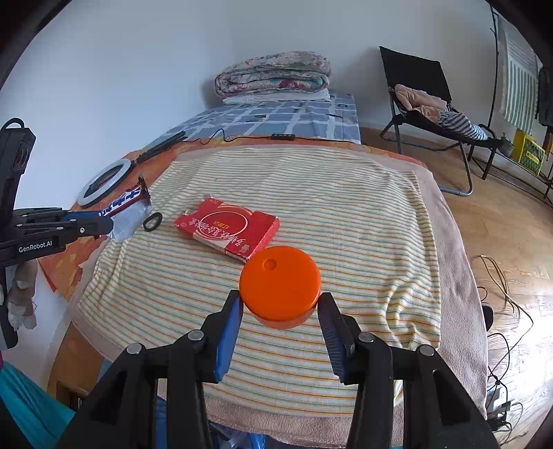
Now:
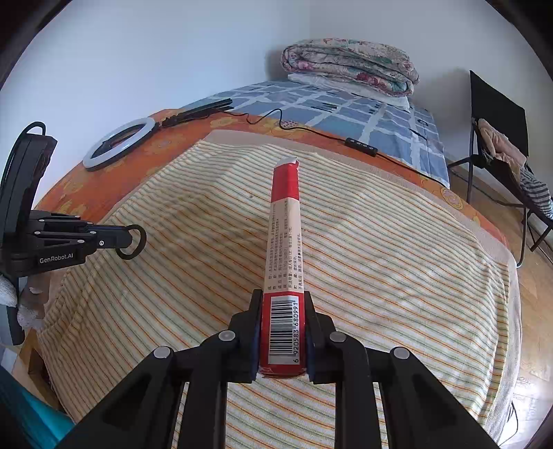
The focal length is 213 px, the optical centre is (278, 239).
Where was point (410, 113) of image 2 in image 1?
[331, 102]
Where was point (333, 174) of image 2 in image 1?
[262, 155]
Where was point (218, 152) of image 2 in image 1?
[188, 165]
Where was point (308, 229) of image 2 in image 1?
[251, 183]
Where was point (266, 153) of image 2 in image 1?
[219, 156]
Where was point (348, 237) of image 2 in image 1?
[275, 180]
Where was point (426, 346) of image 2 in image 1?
[340, 216]
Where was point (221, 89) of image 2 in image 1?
[171, 126]
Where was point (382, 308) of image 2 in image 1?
[302, 204]
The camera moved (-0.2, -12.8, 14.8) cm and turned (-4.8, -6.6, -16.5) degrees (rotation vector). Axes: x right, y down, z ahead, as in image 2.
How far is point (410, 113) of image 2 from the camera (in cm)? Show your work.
In image 1: (331, 102)
Lens distortion: too large to triangulate
Depth ~ 77.9 cm
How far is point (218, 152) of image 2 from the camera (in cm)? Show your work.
In image 1: (188, 165)
Lens distortion: too large to triangulate
Depth ~ 32.9 cm
